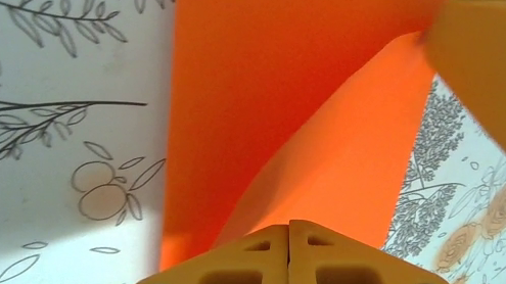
1. How far forward is the paper at (347, 144), measured from the fingertips along where the gripper points? (Unit: inches) Number only.
1.6
2. Compute the lateral displacement of the paper at (347, 144) from the center of the fingertips. (Unit: inches) Number only. Positive means right.
0.7
